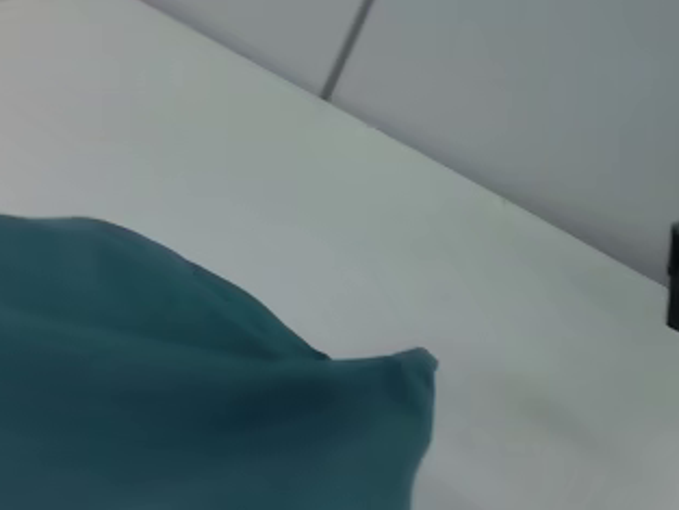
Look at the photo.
Where along the depth axis is the point at (x=599, y=300), counting from the camera in millimetres? Tell me briefly. -> Its depth is about 765 mm.
How far away does the point at (x=593, y=172) sit from the point where this was shot in millimetres? Tell me briefly. -> The point at (x=593, y=172) sits about 834 mm away.
The point at (x=85, y=376) or the point at (x=554, y=463): which one is farther away from the camera? Tell me briefly. -> The point at (x=554, y=463) is further away.
How far is the point at (x=48, y=22) from me, looking through this camera in millimetres? Tell me briefly. -> 773 mm, roughly.
How far into the scene is the point at (x=92, y=467), counting from the camera in millimetres? Tell me briefly. -> It's about 435 mm away.
How far do you reckon the point at (x=593, y=172) is from the point at (x=48, y=22) in millimetres? Tell me briefly. -> Best guess: 348 mm.
At what distance from the camera does the point at (x=354, y=443) appear in millimetres? Tell me briefly. -> Looks like 511 mm.
